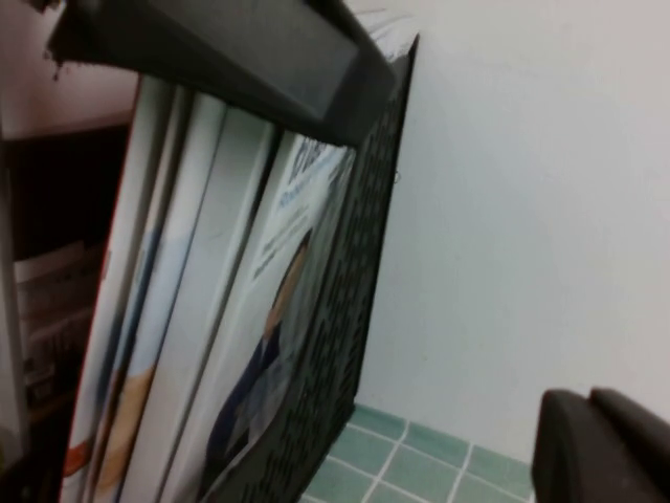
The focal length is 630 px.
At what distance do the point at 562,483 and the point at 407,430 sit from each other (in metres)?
0.380

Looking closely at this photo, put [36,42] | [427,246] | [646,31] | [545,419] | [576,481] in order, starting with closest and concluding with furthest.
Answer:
[576,481], [545,419], [36,42], [646,31], [427,246]

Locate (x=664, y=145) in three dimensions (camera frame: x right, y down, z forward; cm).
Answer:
(16.7, -5.7, 31.5)

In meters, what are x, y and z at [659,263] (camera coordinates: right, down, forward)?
(0.176, 0.002, 0.338)

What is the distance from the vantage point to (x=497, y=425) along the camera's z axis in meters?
0.422

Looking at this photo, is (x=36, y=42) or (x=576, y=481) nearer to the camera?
(x=576, y=481)

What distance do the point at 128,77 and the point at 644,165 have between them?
0.254 meters

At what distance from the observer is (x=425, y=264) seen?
40.7 centimetres

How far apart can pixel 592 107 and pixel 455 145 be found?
0.248ft

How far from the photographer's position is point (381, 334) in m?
0.447

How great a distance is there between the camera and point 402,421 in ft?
1.536

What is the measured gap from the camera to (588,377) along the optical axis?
14.95 inches

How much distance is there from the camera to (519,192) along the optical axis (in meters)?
0.358

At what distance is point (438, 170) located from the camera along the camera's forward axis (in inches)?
15.04

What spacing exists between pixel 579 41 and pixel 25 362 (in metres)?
0.305

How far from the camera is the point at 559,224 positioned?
354mm

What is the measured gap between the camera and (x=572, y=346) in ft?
1.238

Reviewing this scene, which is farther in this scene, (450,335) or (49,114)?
(450,335)

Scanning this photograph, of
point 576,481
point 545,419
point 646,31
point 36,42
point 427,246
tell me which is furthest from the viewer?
point 427,246

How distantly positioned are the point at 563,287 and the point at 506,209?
0.056 m

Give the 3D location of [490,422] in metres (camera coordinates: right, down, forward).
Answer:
(0.109, 0.109, 0.423)

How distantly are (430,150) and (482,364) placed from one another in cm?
14.1

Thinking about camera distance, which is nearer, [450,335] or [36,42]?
[36,42]
